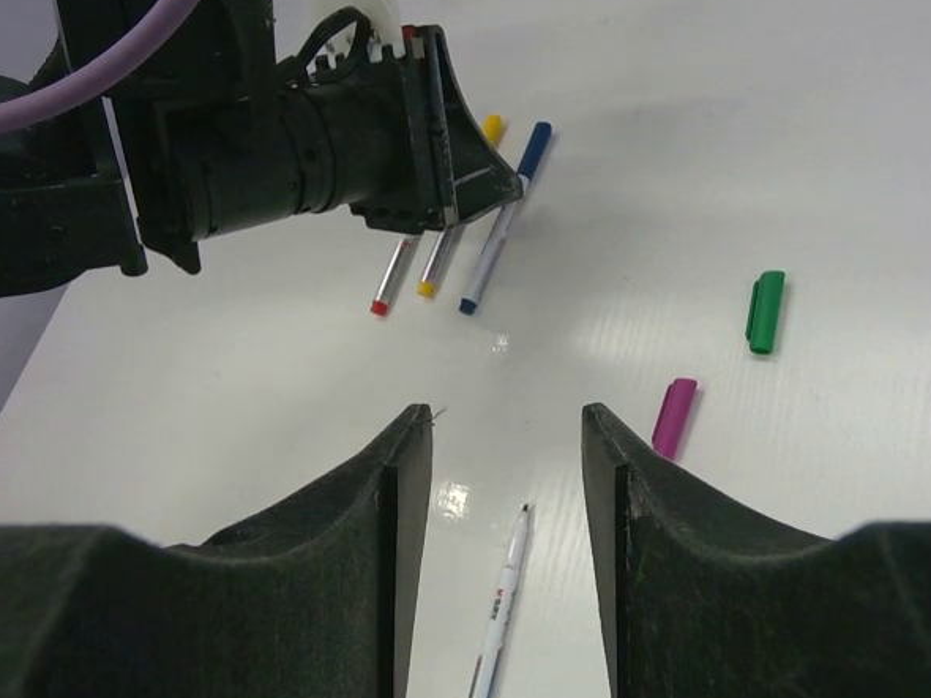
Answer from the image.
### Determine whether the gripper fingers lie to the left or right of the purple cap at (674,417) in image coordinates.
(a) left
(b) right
a

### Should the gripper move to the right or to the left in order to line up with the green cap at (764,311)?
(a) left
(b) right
b

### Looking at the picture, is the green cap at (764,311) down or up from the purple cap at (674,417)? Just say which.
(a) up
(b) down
a

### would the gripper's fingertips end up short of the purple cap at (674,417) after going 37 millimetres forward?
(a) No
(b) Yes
b

